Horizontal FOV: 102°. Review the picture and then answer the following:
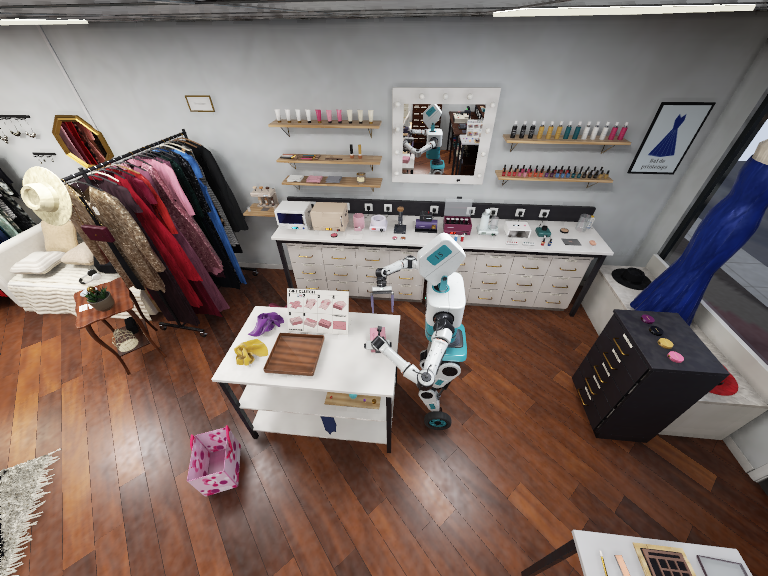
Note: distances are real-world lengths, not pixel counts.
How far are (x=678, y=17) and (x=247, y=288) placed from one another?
4.526 meters

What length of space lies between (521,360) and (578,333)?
0.769 metres

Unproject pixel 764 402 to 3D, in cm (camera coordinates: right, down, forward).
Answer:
(253.8, 76.4, 208.6)

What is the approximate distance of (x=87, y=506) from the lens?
2.110 m

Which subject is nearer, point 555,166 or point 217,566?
point 217,566

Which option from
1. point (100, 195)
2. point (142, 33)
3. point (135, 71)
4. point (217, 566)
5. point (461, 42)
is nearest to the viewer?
point (217, 566)

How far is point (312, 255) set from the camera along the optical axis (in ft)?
10.672

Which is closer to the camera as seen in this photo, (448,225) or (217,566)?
(217,566)

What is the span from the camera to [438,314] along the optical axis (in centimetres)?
171.5

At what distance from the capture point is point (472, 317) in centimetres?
340.7

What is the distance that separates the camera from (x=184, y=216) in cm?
275.6

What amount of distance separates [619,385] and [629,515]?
2.710 feet

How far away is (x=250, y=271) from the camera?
409.0cm

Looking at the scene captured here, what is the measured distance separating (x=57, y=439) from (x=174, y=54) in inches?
129.73

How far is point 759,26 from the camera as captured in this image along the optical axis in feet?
7.262

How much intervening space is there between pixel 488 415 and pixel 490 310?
4.143 ft

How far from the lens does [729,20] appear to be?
2210mm

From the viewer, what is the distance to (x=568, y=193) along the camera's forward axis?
3105mm

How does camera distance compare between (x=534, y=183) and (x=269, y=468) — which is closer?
(x=269, y=468)

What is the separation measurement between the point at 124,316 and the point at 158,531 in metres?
2.319

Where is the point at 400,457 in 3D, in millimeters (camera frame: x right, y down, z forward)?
(123, 1259, 2322)

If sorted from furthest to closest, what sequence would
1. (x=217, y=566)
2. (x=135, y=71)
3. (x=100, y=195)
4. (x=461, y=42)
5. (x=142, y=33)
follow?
(x=135, y=71), (x=142, y=33), (x=461, y=42), (x=100, y=195), (x=217, y=566)

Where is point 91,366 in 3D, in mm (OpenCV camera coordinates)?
(-2785, 748, 2978)
